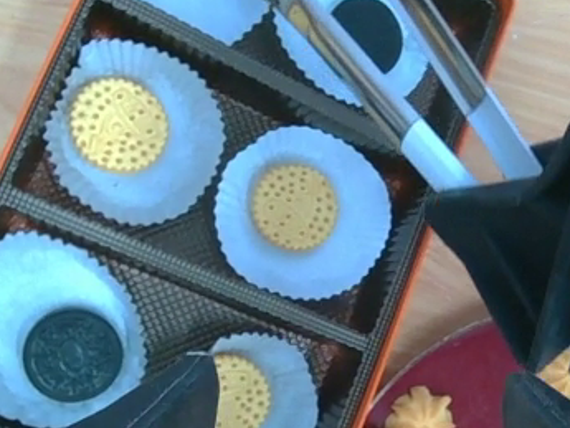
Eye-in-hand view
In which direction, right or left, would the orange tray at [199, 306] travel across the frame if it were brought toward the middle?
right

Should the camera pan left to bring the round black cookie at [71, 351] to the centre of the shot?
yes

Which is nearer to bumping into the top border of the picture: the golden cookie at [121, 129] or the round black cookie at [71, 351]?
the golden cookie

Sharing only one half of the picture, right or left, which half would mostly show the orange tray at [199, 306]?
left

